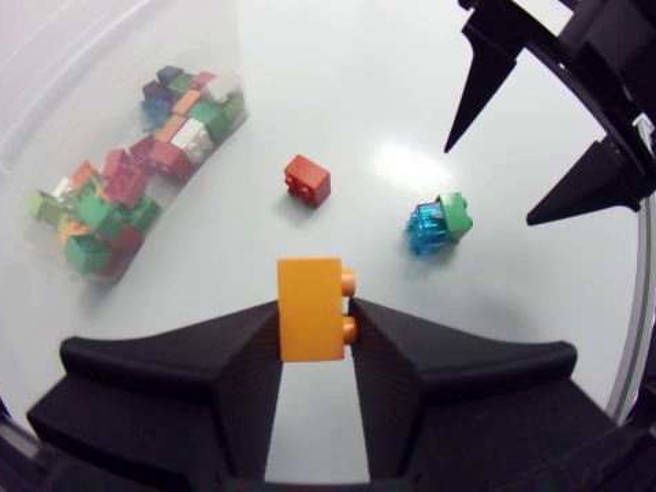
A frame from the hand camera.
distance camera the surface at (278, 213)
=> 255 millimetres
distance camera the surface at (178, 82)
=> 183 millimetres
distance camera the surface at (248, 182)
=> 267 millimetres
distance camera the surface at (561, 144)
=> 274 millimetres
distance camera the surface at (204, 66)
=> 196 millimetres
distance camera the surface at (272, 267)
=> 241 millimetres
